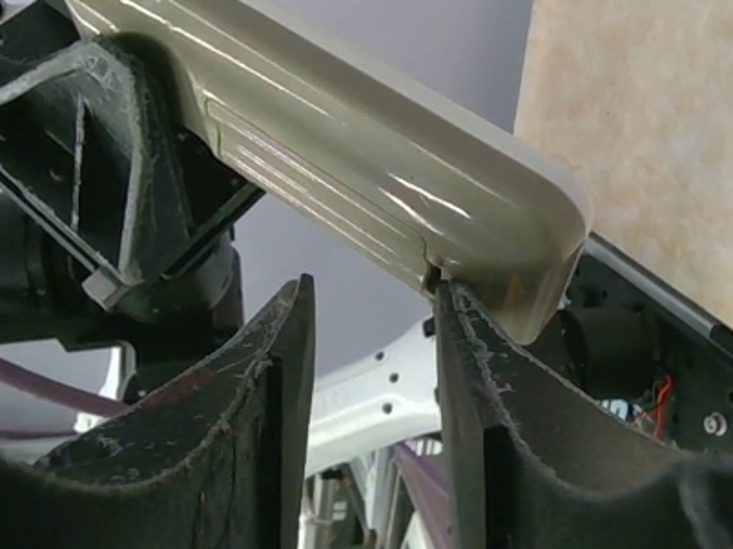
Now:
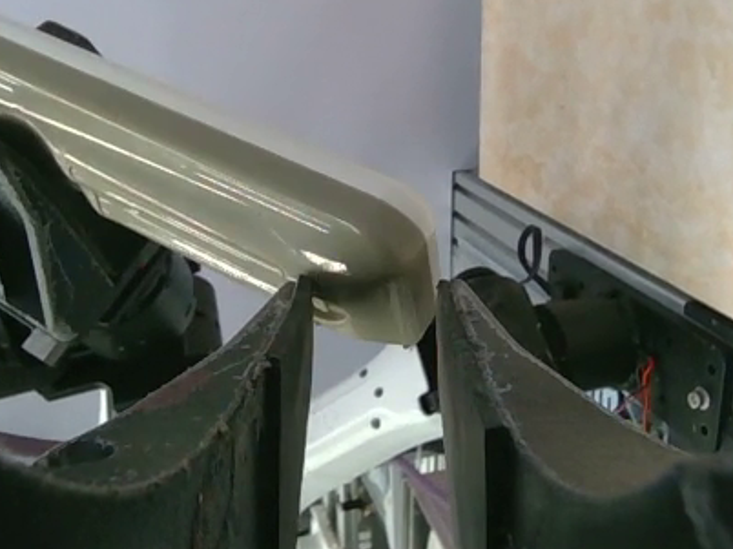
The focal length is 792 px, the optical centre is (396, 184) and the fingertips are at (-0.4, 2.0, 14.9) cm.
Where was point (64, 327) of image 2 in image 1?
[136, 270]
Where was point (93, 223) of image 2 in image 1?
[192, 167]
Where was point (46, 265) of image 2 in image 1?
[140, 201]
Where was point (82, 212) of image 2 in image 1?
[186, 153]
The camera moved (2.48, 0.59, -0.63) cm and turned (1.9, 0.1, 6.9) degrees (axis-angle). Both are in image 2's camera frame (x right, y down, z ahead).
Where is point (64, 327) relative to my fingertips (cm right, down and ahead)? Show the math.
Match in image 1: (136, 270)
Lens distortion: small
Without the rotation = (136, 270) rotated by (-1.9, -0.1, -6.9) degrees = (147, 328)
Parallax in x = 147 - 64 = 83 px
Pixels from centre = 147 - 396 = -249 px
Depth = (focal length * move right - pixels from centre * move ahead) / parallax = (792 * 2.48 - (-249) * (-0.63)) / 83 = (1964.16 - 156.87) / 83 = 1807.29 / 83 = 21.8 cm
Right of the camera = (x - centre x) * depth / focal length = (64 - 396) * 21.8 / 792 = -9.1 cm
Down from the camera = (y - centre y) * depth / focal length = (327 - 184) * 21.8 / 792 = 3.9 cm
From the fingertips = (right, down, depth) - fingertips = (-9.1, 3.9, 21.8) - (-0.4, 2.0, 14.9) = (-8.7, 1.9, 6.9) cm
Between the fingers? no
